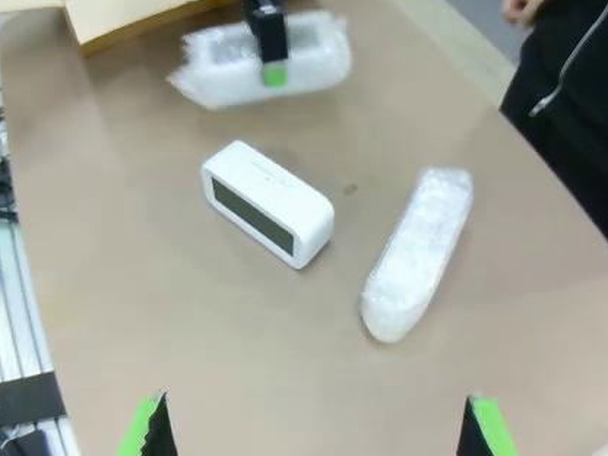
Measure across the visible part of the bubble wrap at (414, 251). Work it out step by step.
True size: about 5.4 cm
Endpoints: (389, 239), (445, 267)
Size in pixels = sqrt((445 - 389)^2 + (267 - 239)^2) = 63 px
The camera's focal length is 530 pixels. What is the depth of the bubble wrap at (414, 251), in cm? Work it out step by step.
Depth = focal length * true size / size in pixels = 530 * 5.4 / 63 = 45.4 cm
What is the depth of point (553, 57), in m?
0.630
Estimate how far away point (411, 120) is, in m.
0.622
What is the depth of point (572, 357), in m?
0.472
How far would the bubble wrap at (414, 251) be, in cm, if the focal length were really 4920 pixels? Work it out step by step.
Depth = focal length * true size / size in pixels = 4920 * 5.4 / 63 = 421.7 cm
